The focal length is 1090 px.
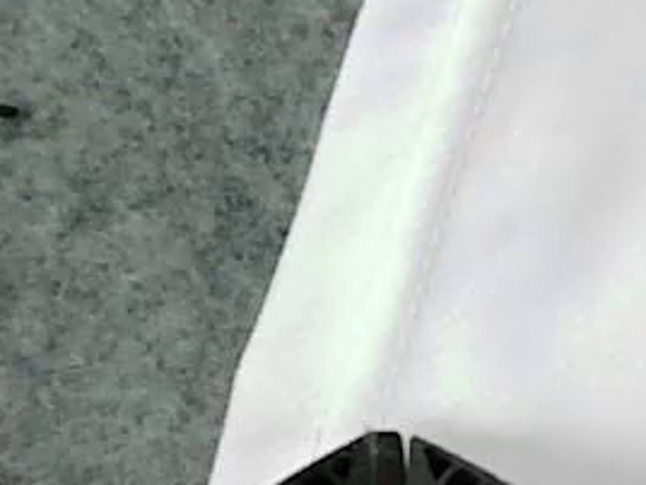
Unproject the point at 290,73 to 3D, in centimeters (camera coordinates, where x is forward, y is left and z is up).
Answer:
(14.6, 0.4, 2.2)

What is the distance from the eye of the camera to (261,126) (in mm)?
146

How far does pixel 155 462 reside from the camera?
14.5 cm

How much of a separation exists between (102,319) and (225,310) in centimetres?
1.6

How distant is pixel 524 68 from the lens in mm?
135

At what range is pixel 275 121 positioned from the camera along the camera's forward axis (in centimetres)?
14.5

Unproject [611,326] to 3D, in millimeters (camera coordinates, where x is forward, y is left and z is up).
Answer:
(132, -36, -10)

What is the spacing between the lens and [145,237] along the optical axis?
14.7 centimetres

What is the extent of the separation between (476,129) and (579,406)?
37 mm

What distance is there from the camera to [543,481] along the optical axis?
0.433ft

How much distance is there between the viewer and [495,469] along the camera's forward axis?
13.3 centimetres

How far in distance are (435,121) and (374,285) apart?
0.022 metres

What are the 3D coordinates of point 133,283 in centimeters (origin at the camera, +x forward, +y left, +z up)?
(14.7, 2.5, -0.5)

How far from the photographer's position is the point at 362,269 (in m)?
0.137

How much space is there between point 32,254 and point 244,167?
0.098ft

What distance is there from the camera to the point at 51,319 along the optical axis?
0.148 metres

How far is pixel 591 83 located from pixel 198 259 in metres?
0.055

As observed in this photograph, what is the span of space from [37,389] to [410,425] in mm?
50
